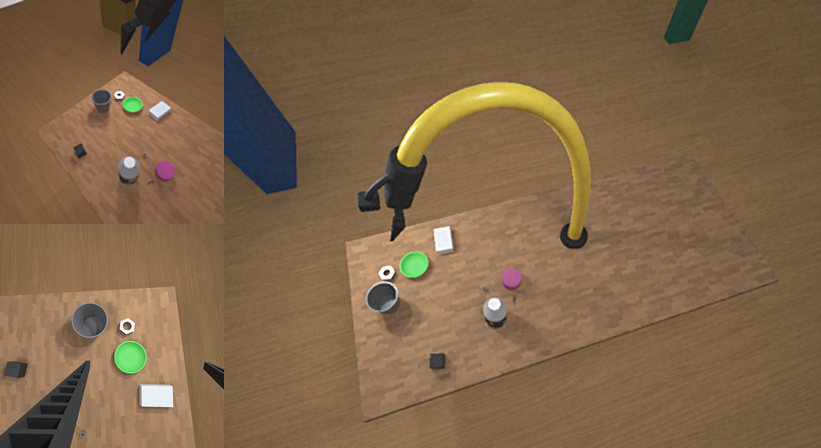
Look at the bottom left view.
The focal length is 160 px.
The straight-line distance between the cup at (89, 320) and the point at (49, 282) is one hundred fourteen centimetres.
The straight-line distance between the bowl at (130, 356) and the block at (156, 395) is twelve centimetres.
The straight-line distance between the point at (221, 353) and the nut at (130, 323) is one hundred twenty-five centimetres.
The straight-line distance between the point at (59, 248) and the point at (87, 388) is one hundred forty-four centimetres.
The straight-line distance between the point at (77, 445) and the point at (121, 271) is one hundred thirty-four centimetres.
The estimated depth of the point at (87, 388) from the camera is forty-three centimetres.
